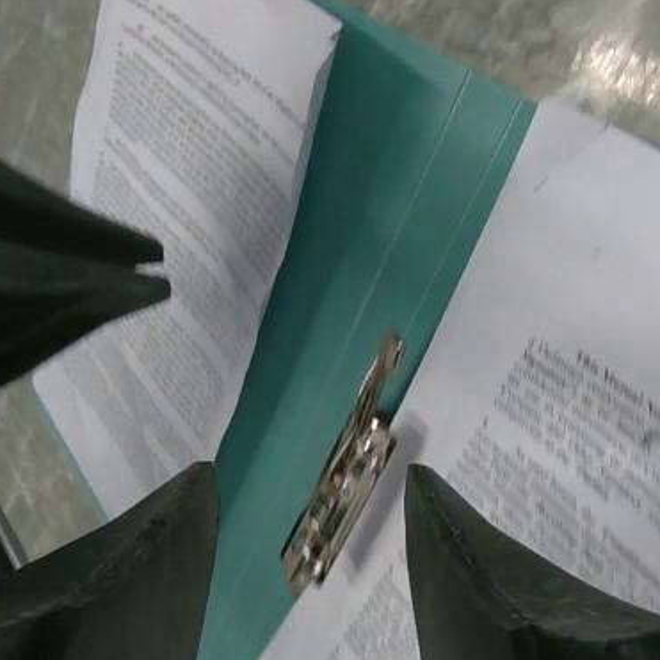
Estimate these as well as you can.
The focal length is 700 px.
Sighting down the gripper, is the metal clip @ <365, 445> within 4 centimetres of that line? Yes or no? no
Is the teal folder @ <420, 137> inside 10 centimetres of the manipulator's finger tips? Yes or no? no
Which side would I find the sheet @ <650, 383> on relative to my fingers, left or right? Right, no doubt.
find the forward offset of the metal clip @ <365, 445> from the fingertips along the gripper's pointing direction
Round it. 6 centimetres or so.
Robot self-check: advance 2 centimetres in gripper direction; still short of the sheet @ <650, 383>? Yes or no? yes
